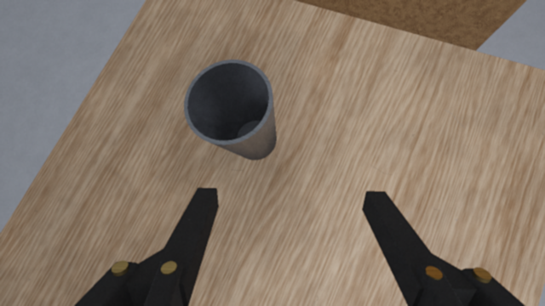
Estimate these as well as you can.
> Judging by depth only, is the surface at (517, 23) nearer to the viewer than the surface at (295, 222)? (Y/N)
N
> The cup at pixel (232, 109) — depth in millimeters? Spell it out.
two hundred sixty-two millimetres
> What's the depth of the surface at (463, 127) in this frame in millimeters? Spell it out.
two hundred sixty-seven millimetres
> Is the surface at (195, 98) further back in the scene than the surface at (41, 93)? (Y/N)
N
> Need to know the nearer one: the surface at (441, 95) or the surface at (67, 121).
the surface at (441, 95)
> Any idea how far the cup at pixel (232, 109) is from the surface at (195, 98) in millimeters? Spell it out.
fifty-seven millimetres
